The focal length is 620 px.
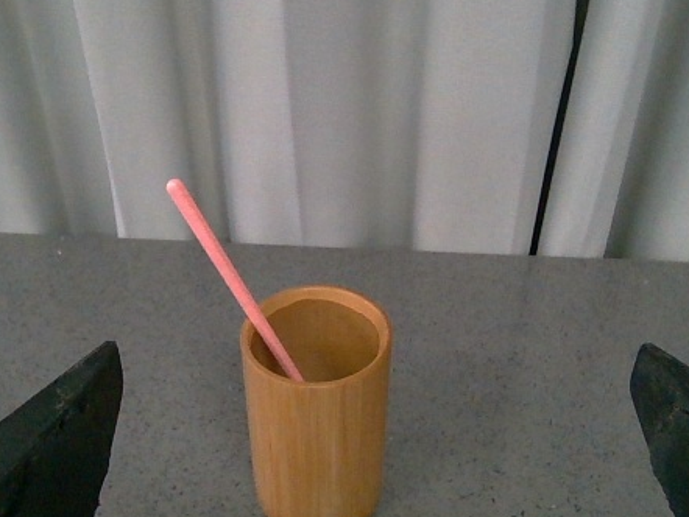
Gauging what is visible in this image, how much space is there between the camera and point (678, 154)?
22.65 inches

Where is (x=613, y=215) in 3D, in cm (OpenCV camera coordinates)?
(26.3, -4.3, 61.8)

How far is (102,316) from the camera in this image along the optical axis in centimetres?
54.0

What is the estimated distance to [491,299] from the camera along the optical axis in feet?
1.878

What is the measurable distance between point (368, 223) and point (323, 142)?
11.3 centimetres

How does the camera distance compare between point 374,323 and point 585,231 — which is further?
point 585,231

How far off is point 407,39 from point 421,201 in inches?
6.18

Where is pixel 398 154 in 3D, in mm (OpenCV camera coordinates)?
(52, -102, 610)

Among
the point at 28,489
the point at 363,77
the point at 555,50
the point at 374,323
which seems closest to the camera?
the point at 28,489

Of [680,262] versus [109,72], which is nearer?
[109,72]

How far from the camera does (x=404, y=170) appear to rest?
2.027 ft

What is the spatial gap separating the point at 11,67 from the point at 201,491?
1.445 ft

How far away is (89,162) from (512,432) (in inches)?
19.34

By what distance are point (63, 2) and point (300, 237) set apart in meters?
0.315

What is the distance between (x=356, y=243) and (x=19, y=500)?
58.7 centimetres

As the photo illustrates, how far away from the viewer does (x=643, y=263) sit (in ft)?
2.047

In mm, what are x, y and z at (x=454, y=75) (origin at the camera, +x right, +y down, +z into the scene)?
(94, -158, 529)

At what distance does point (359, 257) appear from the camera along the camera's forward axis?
623 millimetres

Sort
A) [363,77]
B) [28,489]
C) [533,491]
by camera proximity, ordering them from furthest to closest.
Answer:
[363,77] > [533,491] > [28,489]

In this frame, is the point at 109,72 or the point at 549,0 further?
the point at 109,72

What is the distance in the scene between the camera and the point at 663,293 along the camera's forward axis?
58.5 centimetres

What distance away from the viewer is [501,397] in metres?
0.472

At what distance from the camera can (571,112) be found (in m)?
0.557
